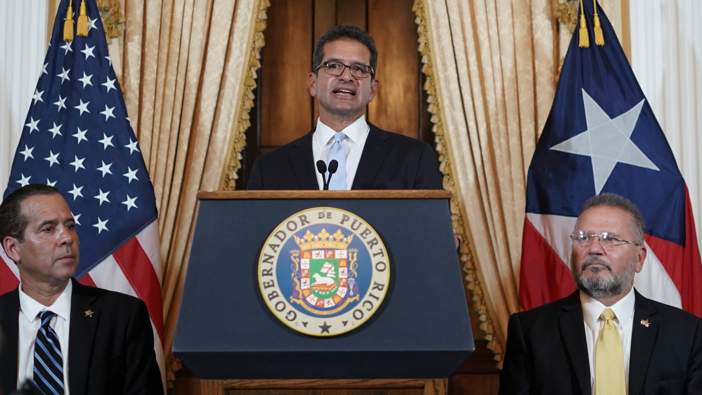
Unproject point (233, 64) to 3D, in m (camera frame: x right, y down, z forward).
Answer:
(-0.62, -0.71, 4.15)

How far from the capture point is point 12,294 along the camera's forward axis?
280 centimetres

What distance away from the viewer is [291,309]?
1839mm

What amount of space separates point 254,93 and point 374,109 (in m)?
0.71

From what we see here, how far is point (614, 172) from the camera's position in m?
3.79

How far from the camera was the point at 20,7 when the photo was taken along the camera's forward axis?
13.7ft

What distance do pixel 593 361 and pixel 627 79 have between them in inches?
68.8

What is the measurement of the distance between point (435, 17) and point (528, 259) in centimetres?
139

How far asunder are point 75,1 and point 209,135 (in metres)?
0.95

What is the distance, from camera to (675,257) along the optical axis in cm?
370

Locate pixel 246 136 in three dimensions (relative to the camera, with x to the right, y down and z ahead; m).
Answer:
(-0.61, -0.35, 4.57)

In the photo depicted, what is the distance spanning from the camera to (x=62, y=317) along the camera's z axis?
2751 millimetres

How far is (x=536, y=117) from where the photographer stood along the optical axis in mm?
4165

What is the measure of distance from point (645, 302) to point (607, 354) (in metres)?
0.28

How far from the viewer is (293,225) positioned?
192cm

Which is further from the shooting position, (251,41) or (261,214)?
(251,41)

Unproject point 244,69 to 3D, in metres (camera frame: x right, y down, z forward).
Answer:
(-0.57, -0.68, 4.15)

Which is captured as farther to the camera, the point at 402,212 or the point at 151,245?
the point at 151,245

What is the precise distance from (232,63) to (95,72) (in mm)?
704

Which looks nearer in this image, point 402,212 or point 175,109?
point 402,212

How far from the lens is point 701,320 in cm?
267
